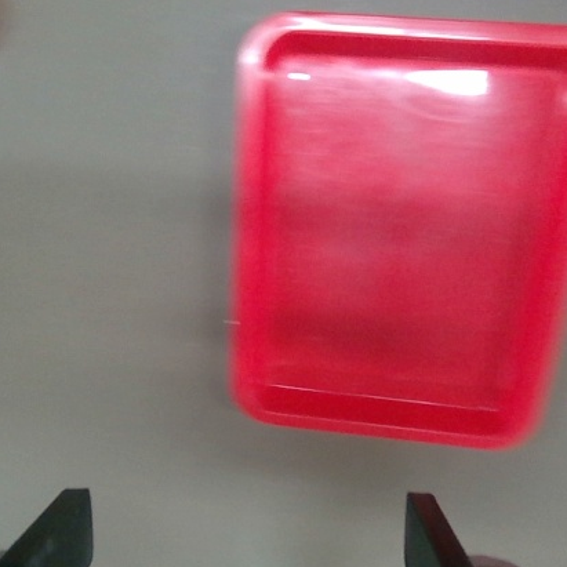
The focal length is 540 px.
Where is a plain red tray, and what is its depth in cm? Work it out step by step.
Position in the image: (425, 156)
Edge pixels: (415, 439), (435, 20)
Apparent span = √((435 - 415)² + (439 - 20)²) = 419 px
True span ≈ 33.1 cm
Depth = focal length · true span / apparent span = 540 · 33.1 / 419 = 42.7 cm
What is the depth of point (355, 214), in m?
0.440
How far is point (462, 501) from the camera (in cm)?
52.1
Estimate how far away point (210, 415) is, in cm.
52.4
